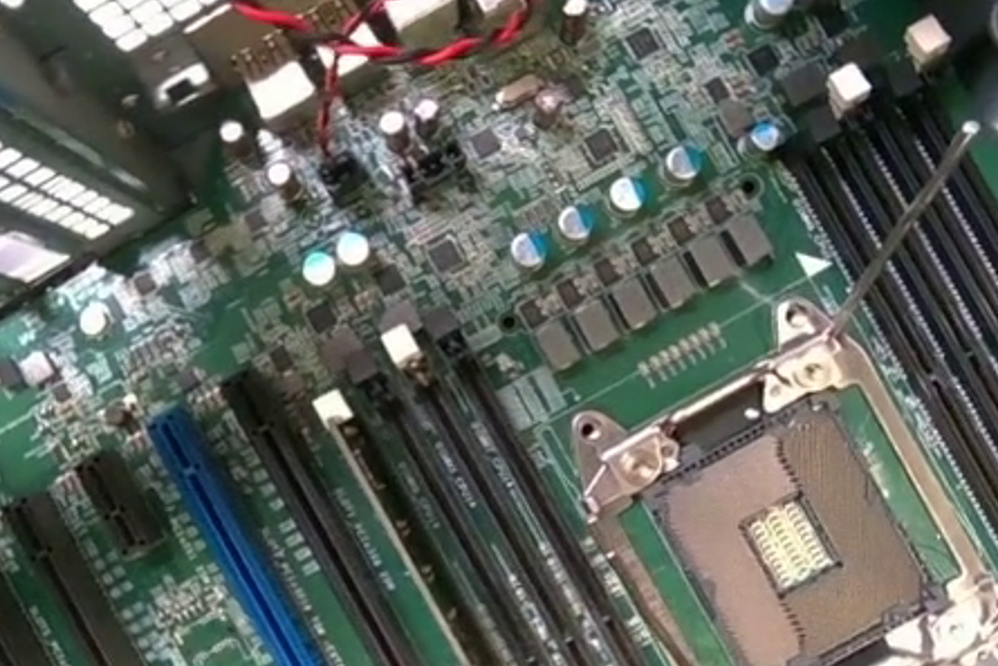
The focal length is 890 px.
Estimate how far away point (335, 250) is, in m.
0.216
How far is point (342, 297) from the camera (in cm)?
21.7
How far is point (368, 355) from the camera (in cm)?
19.8
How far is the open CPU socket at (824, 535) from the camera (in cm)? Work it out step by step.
Actual span ~ 7.9 cm
Edge pixels: (651, 630), (939, 473)
Apparent span = sqrt((939 - 651)**2 + (630 - 473)**2) = 328 px
Distance from the camera = focal length * actual span / apparent span = 890 * 7.9 / 328 = 21.4 cm
